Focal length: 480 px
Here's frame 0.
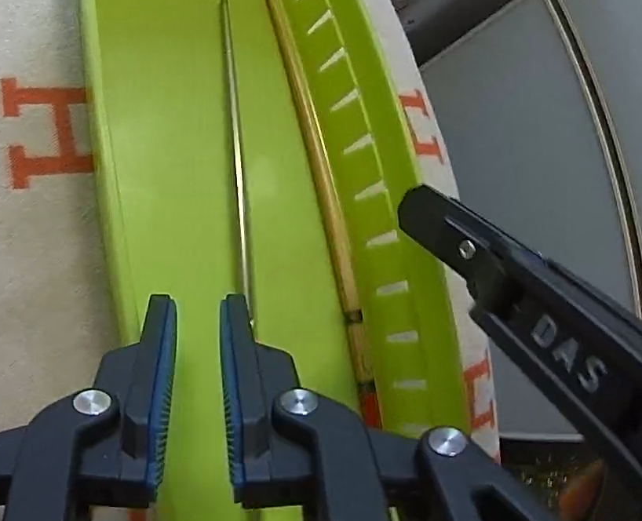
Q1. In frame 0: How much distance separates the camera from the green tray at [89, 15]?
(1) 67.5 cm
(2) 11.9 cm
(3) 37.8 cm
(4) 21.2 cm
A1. (2)

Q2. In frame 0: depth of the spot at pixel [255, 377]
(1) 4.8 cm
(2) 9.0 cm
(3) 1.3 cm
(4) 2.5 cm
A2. (2)

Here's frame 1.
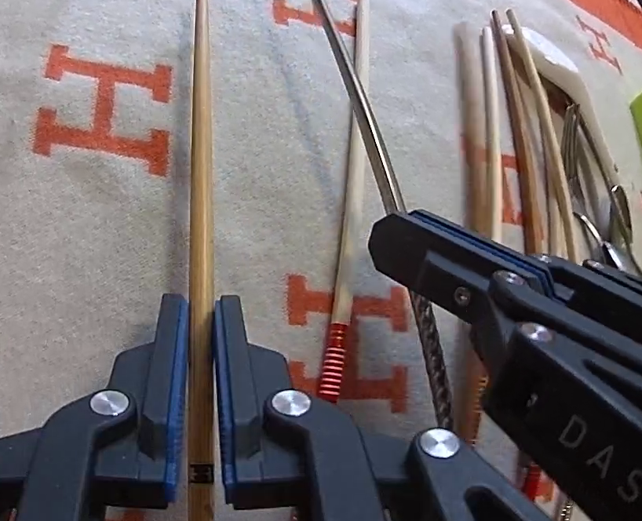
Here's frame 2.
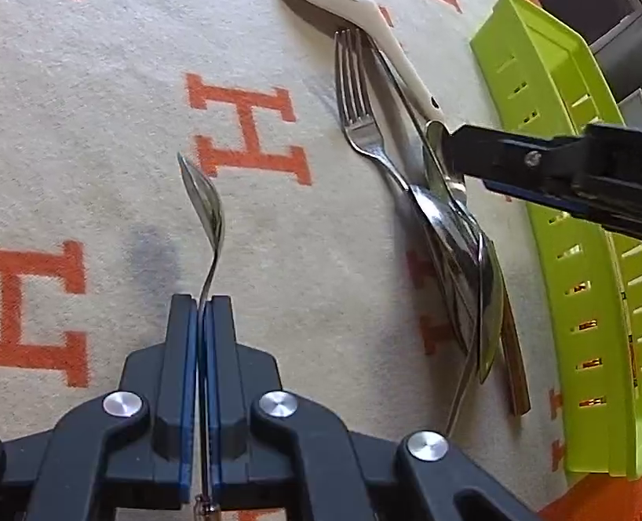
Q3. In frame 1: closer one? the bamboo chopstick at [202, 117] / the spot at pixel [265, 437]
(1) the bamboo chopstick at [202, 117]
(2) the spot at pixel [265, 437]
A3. (2)

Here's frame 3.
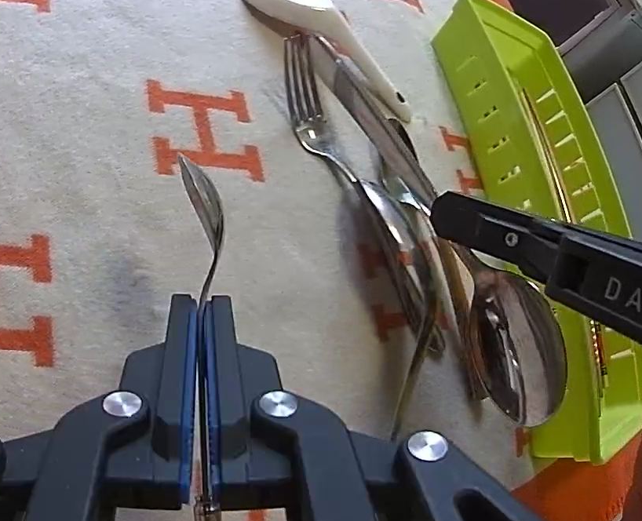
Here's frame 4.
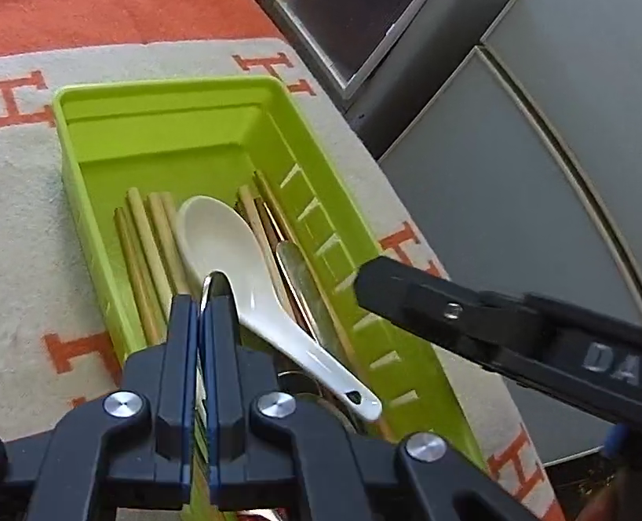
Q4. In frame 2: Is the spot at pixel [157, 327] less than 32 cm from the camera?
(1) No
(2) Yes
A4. (2)

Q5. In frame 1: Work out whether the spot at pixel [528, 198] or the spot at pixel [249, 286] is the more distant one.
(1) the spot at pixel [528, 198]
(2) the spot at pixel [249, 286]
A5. (1)

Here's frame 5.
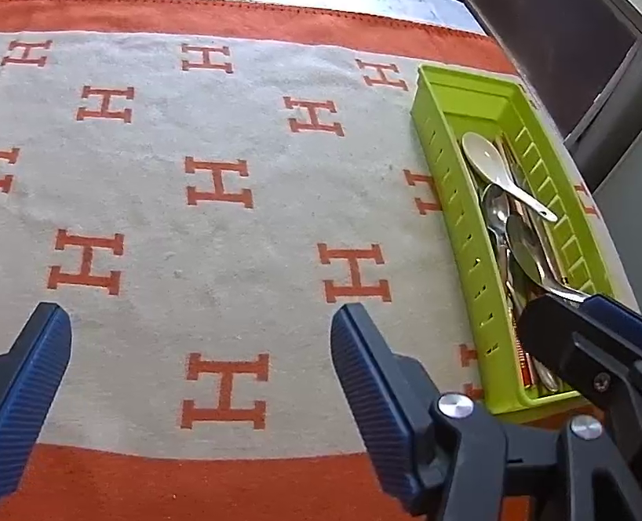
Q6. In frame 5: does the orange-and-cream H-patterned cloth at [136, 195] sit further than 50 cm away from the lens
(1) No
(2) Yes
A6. (1)

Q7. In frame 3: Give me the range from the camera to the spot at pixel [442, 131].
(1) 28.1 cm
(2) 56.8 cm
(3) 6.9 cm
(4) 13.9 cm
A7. (1)

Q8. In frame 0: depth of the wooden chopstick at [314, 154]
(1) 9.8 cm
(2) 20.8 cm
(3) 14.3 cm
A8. (2)

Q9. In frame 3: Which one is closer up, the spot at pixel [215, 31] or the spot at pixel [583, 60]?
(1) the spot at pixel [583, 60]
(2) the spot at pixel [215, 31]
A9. (2)

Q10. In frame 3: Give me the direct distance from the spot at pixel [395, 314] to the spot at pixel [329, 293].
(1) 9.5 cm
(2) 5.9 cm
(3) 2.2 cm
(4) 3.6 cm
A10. (4)

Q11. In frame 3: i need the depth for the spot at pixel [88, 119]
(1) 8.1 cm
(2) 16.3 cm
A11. (2)

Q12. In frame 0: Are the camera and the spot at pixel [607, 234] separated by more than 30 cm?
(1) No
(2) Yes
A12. (2)

